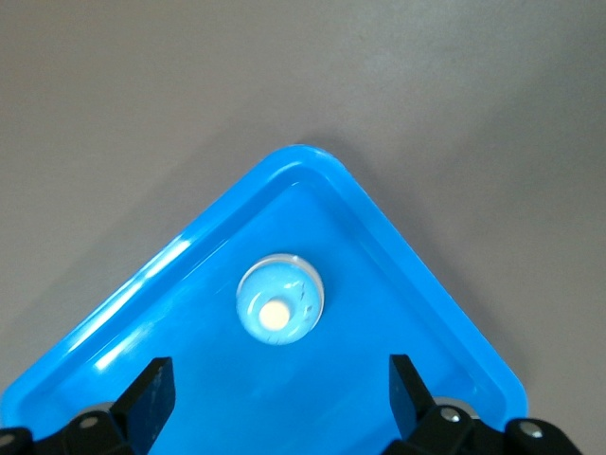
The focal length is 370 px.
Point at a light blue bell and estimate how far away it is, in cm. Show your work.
Position in the image: (279, 303)
Edges: (280, 254), (280, 343)
Apparent size = 343 - 254 = 89 px
Physical size: about 6.2 cm
Distance from the camera = focal length * physical size / apparent size = 370 * 6.2 / 89 = 25.8 cm
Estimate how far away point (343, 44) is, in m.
0.258
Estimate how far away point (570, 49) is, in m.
0.251
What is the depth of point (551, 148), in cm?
26.0
